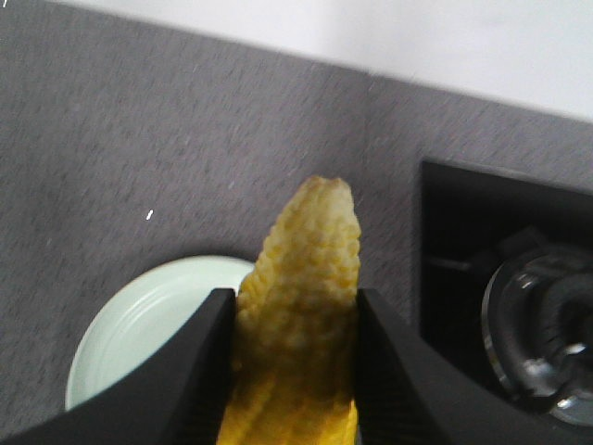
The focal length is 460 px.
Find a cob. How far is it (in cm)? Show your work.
Position in the image: (295, 324)
Edges: (237, 310), (356, 311)
Span in pixels = √((356 − 237)² + (311 − 310)²) = 119 px
Actual span ≈ 2.8 cm
Depth = focal length × actual span ÷ span in pixels = 460 × 2.8 ÷ 119 = 10.8 cm
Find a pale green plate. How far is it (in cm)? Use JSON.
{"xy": [151, 308], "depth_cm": 37.6}
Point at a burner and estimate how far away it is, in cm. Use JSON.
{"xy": [538, 296], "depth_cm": 41.8}
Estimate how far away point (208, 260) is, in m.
0.385
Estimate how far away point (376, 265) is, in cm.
43.5
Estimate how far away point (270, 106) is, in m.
0.486
